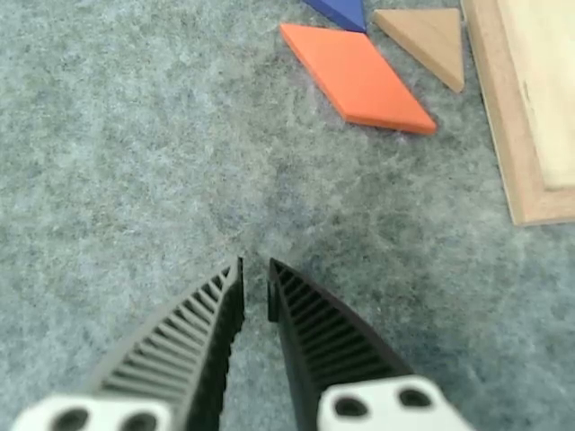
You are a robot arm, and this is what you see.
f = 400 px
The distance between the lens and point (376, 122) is 152 mm.
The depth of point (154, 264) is 149 mm.
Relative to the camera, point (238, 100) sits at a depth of 162 mm.
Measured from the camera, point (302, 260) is 146 mm away.
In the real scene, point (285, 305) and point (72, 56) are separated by 144 mm, point to point.
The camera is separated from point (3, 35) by 177 mm.
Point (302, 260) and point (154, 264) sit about 54 mm from each other.
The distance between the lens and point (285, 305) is 107 mm.
